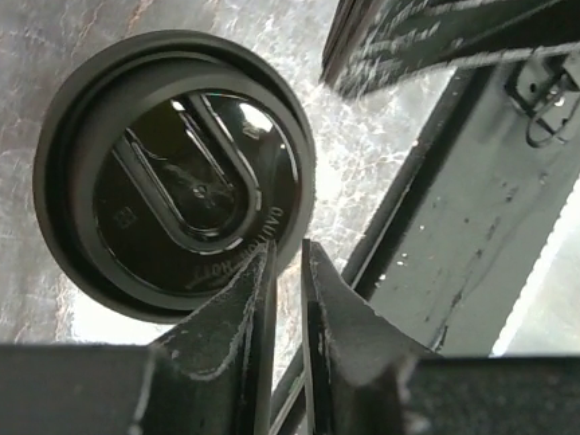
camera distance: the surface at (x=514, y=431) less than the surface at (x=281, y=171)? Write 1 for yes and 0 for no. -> 1
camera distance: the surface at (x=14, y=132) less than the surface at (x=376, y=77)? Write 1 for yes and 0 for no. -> 0
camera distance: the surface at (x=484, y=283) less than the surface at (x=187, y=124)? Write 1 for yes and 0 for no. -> 0
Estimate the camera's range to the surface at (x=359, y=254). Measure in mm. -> 311 mm.
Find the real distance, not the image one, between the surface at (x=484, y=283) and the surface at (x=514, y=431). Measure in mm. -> 344 mm.
